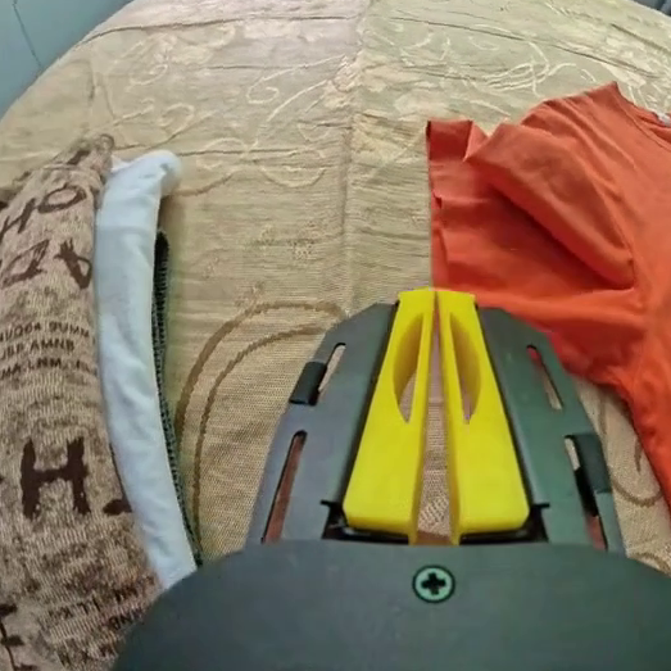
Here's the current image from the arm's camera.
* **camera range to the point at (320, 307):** 27 cm
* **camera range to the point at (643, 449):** 20 cm
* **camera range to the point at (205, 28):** 49 cm
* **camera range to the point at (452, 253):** 28 cm
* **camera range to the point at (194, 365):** 27 cm
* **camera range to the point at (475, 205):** 29 cm
